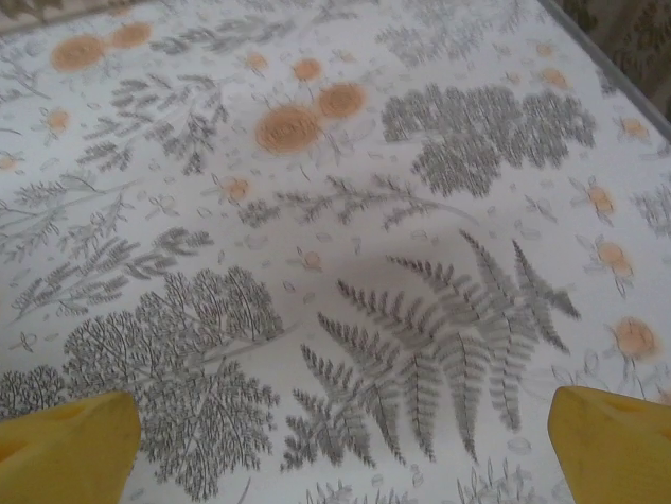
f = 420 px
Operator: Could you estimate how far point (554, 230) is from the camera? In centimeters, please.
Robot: 22.1
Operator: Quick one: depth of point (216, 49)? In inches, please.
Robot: 11.8
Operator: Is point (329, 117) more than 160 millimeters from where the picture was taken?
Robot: Yep
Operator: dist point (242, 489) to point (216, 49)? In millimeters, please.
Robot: 281
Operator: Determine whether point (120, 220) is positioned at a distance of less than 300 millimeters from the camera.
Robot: Yep
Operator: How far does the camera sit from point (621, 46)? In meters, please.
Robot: 0.328
